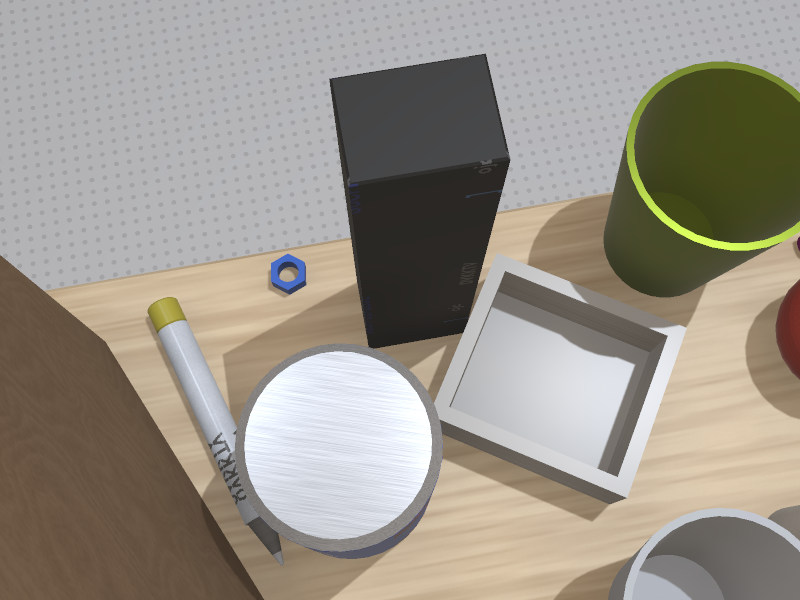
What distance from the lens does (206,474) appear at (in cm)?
44.6

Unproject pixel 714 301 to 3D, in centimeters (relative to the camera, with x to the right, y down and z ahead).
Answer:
(15.3, 0.1, 47.0)

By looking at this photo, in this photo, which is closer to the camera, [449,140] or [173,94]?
[449,140]

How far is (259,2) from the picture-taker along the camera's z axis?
121.4 cm

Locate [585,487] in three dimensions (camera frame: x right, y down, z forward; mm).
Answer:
(82, 83, 427)

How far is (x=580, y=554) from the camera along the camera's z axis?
0.44 m

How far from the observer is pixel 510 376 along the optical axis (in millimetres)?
456

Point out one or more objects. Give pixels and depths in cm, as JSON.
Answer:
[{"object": "cup", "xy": [704, 177], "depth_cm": 45.9}, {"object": "marker", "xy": [208, 408], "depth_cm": 43.9}]

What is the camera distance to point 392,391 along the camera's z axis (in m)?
0.35

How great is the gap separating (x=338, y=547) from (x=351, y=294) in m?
0.16

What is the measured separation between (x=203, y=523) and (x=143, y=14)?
3.134 ft

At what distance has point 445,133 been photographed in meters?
0.28

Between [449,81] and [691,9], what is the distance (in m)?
1.04

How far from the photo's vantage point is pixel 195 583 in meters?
0.31

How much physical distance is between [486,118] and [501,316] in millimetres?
198

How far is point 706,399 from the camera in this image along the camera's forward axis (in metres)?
0.46

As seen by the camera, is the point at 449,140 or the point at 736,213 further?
the point at 736,213

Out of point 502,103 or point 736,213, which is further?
point 502,103
